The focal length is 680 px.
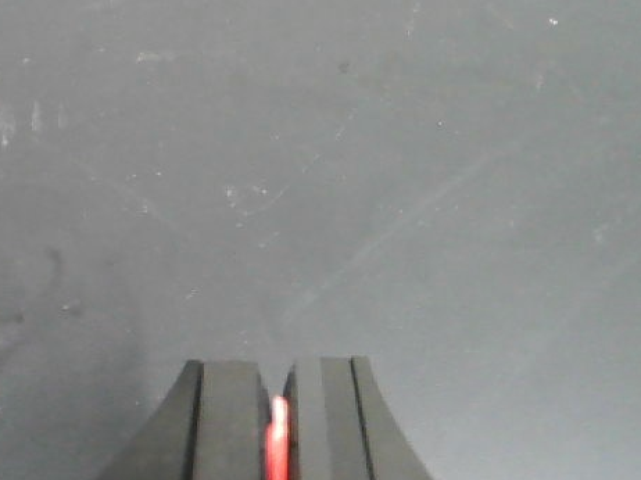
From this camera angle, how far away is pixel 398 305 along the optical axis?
237 mm

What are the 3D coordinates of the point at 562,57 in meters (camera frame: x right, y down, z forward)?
(0.101, -0.077, 0.296)

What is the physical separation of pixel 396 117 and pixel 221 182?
0.075 m

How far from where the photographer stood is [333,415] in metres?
0.096

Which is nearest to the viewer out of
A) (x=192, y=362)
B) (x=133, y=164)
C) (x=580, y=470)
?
(x=192, y=362)

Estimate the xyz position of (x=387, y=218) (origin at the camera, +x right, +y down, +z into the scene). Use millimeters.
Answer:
(24, -8, 251)

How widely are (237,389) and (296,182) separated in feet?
0.511

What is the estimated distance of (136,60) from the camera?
0.265m

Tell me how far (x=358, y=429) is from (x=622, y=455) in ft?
0.547

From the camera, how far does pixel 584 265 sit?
25.5 centimetres

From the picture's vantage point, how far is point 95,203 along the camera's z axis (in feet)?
0.778

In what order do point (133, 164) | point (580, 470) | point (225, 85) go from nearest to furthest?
1. point (580, 470)
2. point (133, 164)
3. point (225, 85)

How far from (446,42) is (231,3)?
3.59 inches

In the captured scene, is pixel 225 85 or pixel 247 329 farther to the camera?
pixel 225 85

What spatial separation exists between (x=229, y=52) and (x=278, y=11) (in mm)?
30

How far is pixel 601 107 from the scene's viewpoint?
0.288 metres

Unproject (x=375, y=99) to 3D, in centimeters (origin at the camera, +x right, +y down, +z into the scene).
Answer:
(2.2, -5.6, 27.3)

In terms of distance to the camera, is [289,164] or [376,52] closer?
[289,164]

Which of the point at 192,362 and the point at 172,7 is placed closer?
the point at 192,362

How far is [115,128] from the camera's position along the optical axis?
0.251 metres

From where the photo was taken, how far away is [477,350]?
0.235 metres

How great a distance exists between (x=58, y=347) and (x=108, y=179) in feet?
0.205

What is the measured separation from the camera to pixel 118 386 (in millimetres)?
213
